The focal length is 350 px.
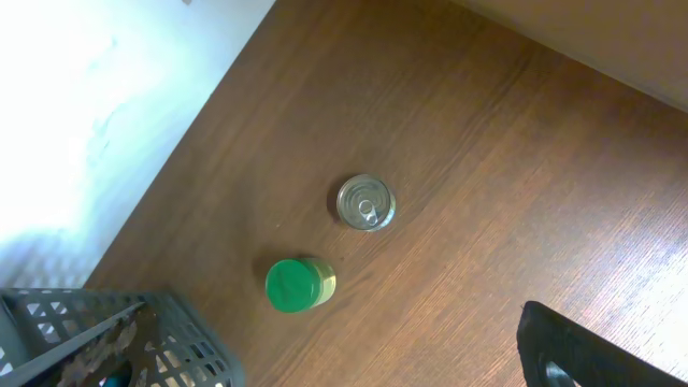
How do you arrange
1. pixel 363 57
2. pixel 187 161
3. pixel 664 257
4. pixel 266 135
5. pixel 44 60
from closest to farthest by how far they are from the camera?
pixel 664 257 < pixel 44 60 < pixel 363 57 < pixel 266 135 < pixel 187 161

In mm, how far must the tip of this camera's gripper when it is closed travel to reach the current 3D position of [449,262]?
385

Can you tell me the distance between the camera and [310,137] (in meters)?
0.542

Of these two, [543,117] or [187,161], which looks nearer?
[543,117]

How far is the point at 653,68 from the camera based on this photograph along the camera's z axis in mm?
371

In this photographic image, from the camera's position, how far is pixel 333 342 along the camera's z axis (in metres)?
0.484

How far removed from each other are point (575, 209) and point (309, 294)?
333 millimetres

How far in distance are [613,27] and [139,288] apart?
771 mm

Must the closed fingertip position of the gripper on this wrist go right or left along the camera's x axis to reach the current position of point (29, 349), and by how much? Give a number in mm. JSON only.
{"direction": "left", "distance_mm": 281}

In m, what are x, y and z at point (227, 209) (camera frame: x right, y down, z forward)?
(-0.187, 0.028, 0.574)

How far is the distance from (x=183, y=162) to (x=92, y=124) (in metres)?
0.151

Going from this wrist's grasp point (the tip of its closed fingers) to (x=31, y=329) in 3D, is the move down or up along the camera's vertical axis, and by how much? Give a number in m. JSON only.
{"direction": "down", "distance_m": 0.098}

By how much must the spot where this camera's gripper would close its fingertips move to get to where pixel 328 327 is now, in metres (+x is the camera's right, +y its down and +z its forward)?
(-0.017, 0.155, 0.395)

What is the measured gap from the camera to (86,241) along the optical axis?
1.999 feet

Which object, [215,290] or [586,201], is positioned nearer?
[586,201]

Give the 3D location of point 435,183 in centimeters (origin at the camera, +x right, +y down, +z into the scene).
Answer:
(12.8, -1.2, 46.8)

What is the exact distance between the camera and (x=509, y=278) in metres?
0.424

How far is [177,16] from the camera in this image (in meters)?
0.497

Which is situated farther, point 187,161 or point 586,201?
point 187,161

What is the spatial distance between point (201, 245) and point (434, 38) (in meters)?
0.488

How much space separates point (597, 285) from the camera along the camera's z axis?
0.393 metres

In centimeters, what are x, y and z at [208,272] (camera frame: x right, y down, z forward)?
(-21.8, 13.1, 57.0)

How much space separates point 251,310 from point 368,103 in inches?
14.18

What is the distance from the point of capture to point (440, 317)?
0.444 metres

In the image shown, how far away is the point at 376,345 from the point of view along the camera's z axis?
0.465 metres

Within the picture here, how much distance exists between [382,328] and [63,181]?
1.677ft

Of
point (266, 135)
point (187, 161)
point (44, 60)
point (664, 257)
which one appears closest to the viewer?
point (664, 257)
